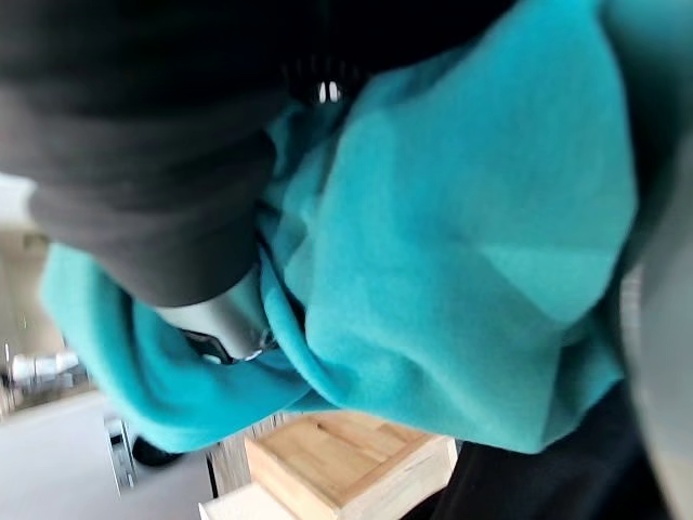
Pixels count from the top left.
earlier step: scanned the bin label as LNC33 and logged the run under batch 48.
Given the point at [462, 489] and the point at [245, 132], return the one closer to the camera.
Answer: The point at [245, 132]
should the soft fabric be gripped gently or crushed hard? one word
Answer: gently
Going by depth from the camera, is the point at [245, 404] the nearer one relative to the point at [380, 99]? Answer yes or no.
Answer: No
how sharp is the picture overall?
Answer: pretty blurry, looks like motion
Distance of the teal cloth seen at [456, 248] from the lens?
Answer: 6.5 centimetres
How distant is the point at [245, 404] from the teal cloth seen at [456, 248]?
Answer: 6.6 centimetres
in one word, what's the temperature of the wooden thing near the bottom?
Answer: unknown
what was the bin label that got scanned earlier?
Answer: the bin label was scanned as LNC33.
